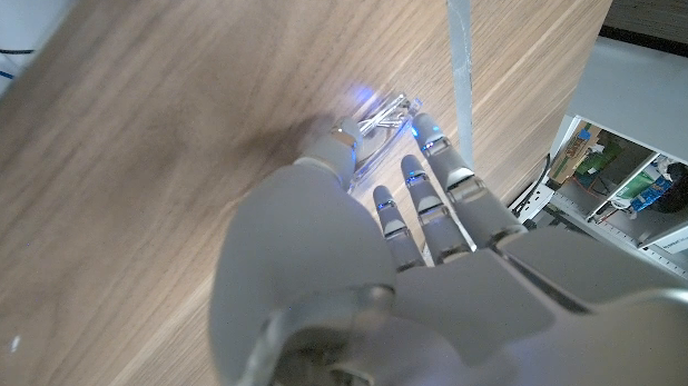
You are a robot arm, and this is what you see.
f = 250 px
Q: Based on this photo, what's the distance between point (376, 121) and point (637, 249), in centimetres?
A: 239.0 cm
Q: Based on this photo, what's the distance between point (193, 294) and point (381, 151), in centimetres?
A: 16.9 cm
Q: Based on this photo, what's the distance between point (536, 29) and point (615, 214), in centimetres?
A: 229.3 cm
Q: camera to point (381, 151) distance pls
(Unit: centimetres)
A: 20.1 cm
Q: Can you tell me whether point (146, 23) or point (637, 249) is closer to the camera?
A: point (146, 23)
